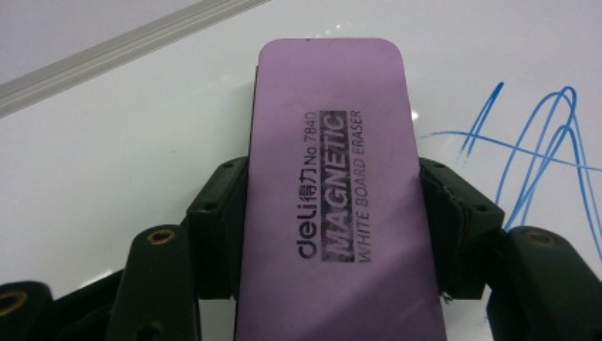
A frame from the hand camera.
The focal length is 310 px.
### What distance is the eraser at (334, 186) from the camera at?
8.2 cm

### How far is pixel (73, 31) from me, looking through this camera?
17.0 cm

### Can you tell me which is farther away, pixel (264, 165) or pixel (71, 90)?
pixel (71, 90)

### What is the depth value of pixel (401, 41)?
14.8 cm

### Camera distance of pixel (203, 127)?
13.3 cm

